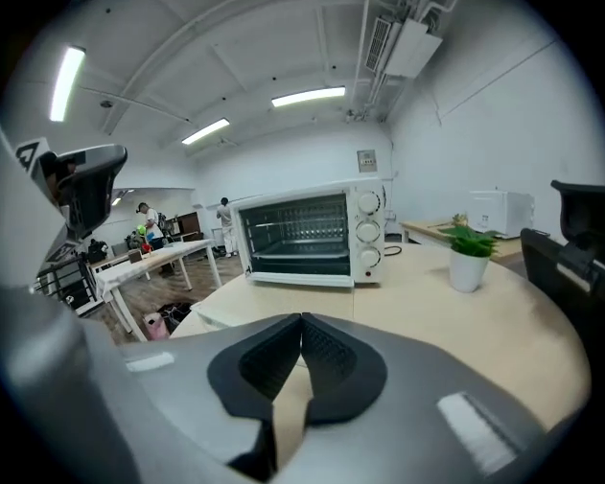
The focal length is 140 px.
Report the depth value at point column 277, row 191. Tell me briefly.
I'd estimate 3.77 meters.
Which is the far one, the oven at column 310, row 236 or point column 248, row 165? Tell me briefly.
Point column 248, row 165 is the farther one.
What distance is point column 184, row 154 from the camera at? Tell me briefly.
The depth is 3.20 meters.
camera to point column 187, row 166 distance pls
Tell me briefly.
Roughly 3.37 meters from the viewpoint.
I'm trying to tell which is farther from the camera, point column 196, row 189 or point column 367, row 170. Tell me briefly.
Point column 196, row 189 is further.
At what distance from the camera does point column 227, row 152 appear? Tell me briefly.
Depth: 3.58 meters.
